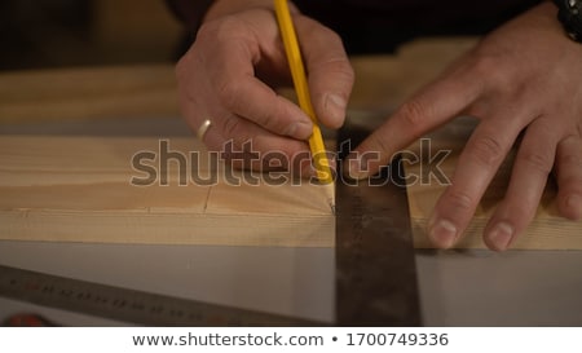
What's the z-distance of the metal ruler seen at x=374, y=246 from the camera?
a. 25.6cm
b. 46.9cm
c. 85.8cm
b.
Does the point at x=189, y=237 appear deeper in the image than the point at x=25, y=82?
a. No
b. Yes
a.
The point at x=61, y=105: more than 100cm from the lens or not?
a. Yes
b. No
b.
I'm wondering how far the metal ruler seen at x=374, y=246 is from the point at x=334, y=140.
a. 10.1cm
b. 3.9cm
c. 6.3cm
a.
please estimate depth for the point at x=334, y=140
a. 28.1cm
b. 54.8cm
b.
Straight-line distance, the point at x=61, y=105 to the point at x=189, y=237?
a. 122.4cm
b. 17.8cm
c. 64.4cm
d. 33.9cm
b.
